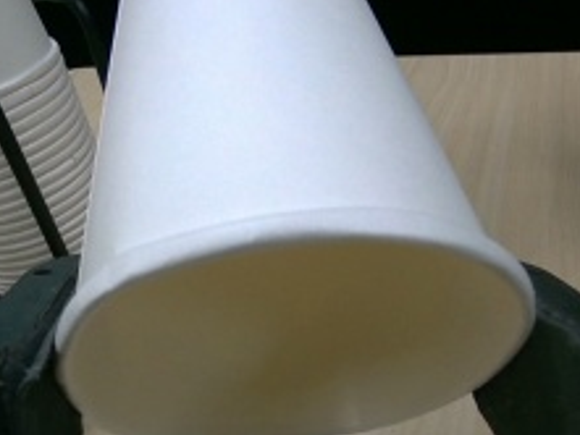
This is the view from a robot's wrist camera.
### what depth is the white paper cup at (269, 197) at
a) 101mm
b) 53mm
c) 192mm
b)

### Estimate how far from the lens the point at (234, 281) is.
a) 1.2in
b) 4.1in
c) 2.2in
c)

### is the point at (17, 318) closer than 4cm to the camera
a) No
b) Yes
a)

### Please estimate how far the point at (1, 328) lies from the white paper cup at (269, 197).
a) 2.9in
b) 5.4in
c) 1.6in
c)

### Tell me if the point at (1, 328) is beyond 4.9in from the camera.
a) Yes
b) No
b)

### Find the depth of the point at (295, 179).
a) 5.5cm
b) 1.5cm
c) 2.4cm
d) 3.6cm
a)

